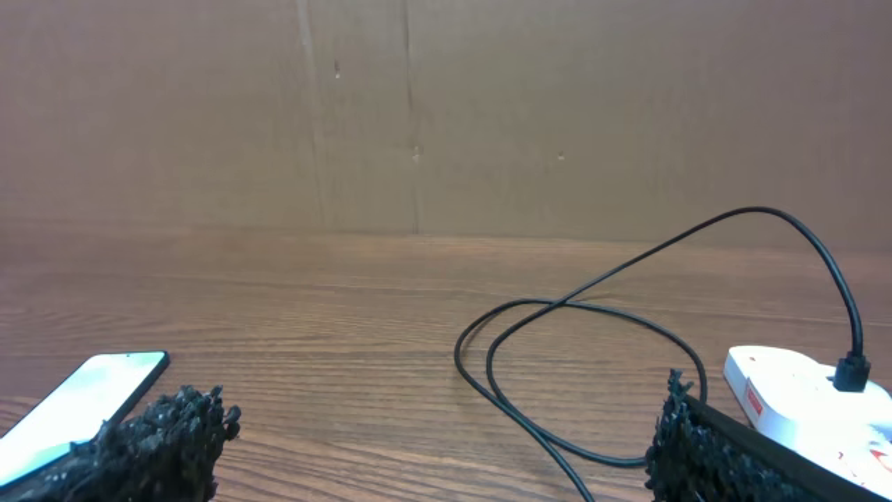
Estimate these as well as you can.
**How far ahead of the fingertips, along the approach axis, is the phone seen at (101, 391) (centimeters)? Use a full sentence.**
Along where the gripper points, the separation between its tips and the phone seen at (101, 391) is 21.6 cm.

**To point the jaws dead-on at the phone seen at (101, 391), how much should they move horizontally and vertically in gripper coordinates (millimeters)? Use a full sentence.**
Aligning the claw with the phone seen at (101, 391) in the gripper's frame takes 285 mm to the left and 191 mm down.

